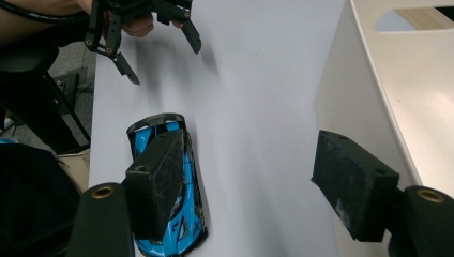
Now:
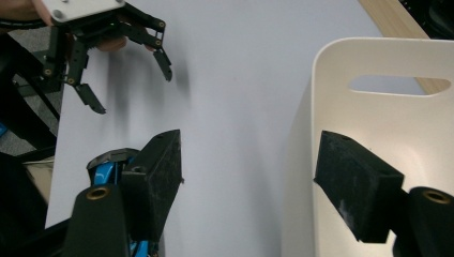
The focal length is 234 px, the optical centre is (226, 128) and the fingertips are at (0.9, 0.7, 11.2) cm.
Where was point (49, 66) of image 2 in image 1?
[90, 37]
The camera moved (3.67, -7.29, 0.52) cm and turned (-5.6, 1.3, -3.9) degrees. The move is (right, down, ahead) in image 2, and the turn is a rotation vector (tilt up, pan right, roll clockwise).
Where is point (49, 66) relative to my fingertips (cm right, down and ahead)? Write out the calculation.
Same point in image 1: (90, 37)
Lens distortion: small
Corrected for the turn = (90, 37) rotated by (5.6, -1.3, 3.9) degrees = (84, -2)
Shift in y = -2 - 66 = -68 px
Pixels from centre = -2 - 128 = -130 px
Depth = (focal length × move down - pixels from centre × move ahead) / shift = (234 × (-7.29) - (-130) × 0.52) / (-68) = (-1705.86 - (-67.6)) / (-68) = -1638.26 / (-68) = 24.1 cm
Right of the camera ≈ -18.5 cm
Down from the camera ≈ -6.4 cm
From the fingertips = (right, down, depth) - fingertips = (-18.5, -6.4, 24.1) - (0.9, 0.7, 11.2) = (-19.4, -7.1, 12.9) cm
Between the fingers? no
